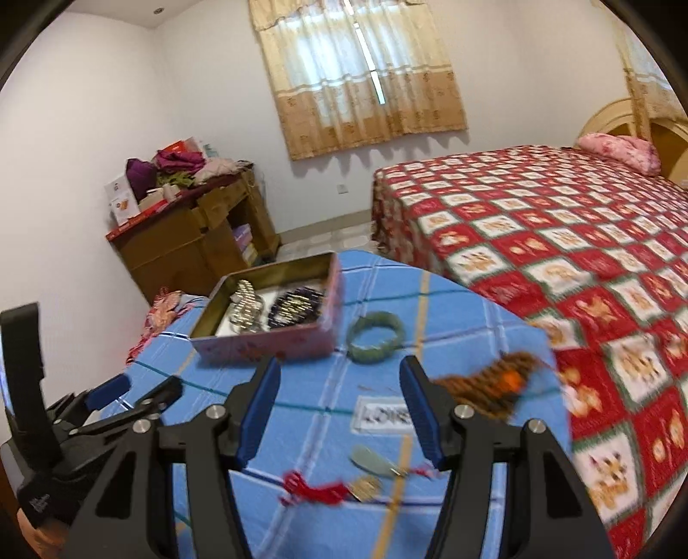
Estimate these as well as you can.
How much distance separates the camera from the spot at x=240, y=252?

1.45 metres

dist the spot at x=343, y=133 to the spot at x=200, y=402?

2.04 metres

What depth does the camera see the spot at x=298, y=207 at?

2.19 metres

Looking at this photo, what's the depth of the spot at x=423, y=147?

1.87 metres

Compute the depth of the spot at x=153, y=258 in camera coordinates.

1.12 metres

Calculate the distance from the spot at x=494, y=93 to the spot at x=153, y=258.

2.81 metres

The spot at x=343, y=133 and the spot at x=200, y=402: which of them is farther from the lens?

the spot at x=343, y=133

